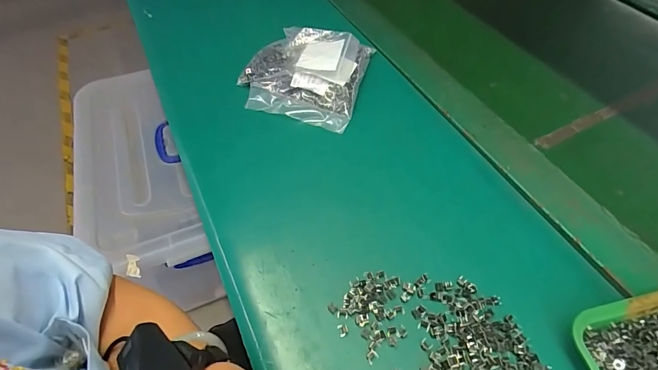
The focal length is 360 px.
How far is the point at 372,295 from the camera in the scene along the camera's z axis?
30.5 centimetres

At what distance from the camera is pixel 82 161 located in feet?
2.99

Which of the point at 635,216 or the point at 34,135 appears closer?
the point at 635,216

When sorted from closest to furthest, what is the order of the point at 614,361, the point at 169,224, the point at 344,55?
1. the point at 614,361
2. the point at 344,55
3. the point at 169,224

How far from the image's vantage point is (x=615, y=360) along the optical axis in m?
0.27

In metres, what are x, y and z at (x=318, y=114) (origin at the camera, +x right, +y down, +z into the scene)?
(-0.013, -0.085, 0.438)

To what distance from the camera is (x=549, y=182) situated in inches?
15.72

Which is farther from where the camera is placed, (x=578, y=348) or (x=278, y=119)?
(x=278, y=119)

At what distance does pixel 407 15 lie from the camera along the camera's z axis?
96.0 centimetres

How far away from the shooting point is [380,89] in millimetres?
472

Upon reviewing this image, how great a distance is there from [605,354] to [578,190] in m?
0.18

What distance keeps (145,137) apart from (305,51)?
0.64 m

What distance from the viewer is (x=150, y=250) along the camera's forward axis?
722mm

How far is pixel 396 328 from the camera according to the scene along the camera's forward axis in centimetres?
29.1

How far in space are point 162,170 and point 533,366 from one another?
2.800 ft

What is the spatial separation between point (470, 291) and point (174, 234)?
0.61 m

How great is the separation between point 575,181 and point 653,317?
0.16 m

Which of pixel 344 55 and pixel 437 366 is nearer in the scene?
pixel 437 366

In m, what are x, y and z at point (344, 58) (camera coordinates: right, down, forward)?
(0.019, -0.160, 0.458)

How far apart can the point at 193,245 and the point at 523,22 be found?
1.16 m

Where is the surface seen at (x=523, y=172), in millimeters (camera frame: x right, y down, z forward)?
(222, -14, 413)

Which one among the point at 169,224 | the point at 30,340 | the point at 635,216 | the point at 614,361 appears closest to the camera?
the point at 30,340

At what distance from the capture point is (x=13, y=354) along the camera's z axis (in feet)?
0.72
